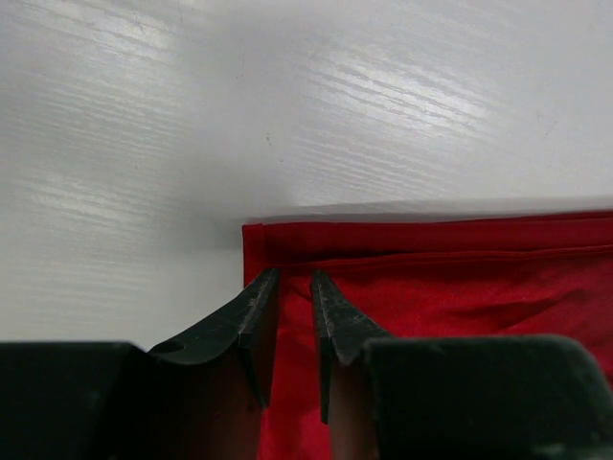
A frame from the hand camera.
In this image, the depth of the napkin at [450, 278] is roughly 0.190m.
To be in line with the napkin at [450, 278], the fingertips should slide 0.078m right.
